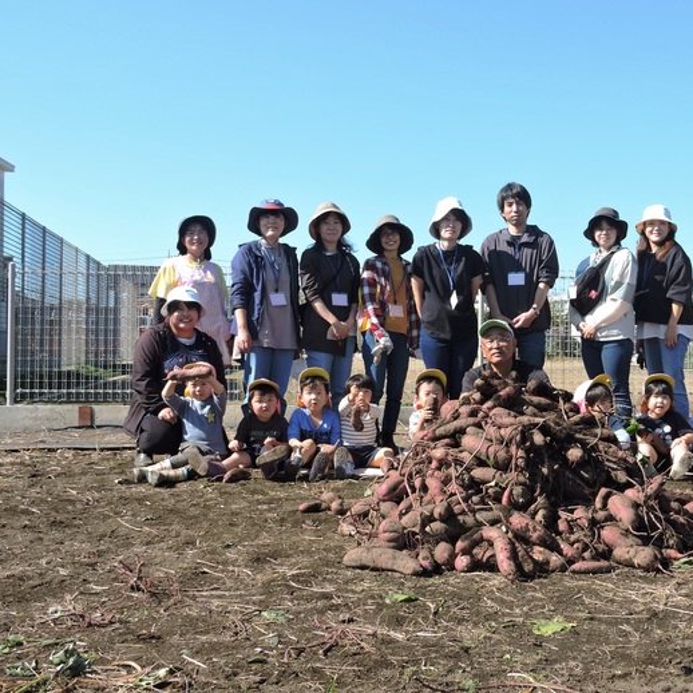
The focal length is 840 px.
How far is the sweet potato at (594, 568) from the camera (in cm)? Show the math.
Endpoints: (568, 567), (614, 567)
Actual size: about 23.0 cm
Size in the image = 614 - 568 = 46 px
Depth = focal length * actual size / size in the image = 840 * 23.0 / 46 = 420.0 cm
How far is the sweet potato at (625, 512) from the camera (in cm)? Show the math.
Endpoints: (610, 496), (638, 529)
Actual size: about 23.6 cm
Size in the image = sqrt((638 - 610)^2 + (529 - 496)^2) = 43 px
Depth = focal length * actual size / size in the image = 840 * 23.6 / 43 = 461.0 cm
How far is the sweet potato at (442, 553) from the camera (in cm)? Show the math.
Endpoints: (444, 541), (444, 567)
Actual size: about 13.2 cm
Size in the image = 567 - 541 = 26 px
Depth = focal length * actual size / size in the image = 840 * 13.2 / 26 = 426.5 cm
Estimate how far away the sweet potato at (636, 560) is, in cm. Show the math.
Endpoints: (611, 554), (661, 560)
Actual size: about 25.8 cm
Size in the image = sqrt((661 - 611)^2 + (560 - 554)^2) = 50 px
Depth = focal length * actual size / size in the image = 840 * 25.8 / 50 = 433.4 cm
